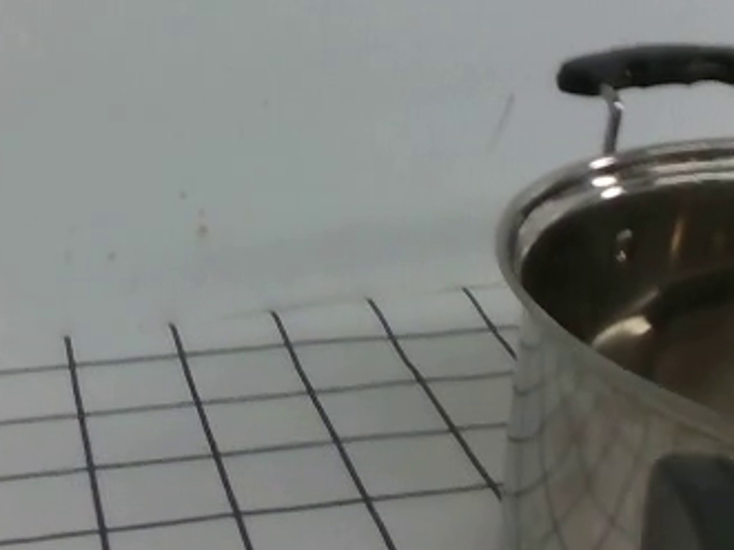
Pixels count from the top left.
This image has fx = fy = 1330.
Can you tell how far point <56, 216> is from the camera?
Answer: roughly 55.0 centimetres
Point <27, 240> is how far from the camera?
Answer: roughly 55.0 centimetres
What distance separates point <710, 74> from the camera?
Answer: roughly 50.6 centimetres
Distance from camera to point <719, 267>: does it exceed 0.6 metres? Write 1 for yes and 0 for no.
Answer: 0
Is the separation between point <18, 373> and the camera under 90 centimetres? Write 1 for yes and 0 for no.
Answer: 1
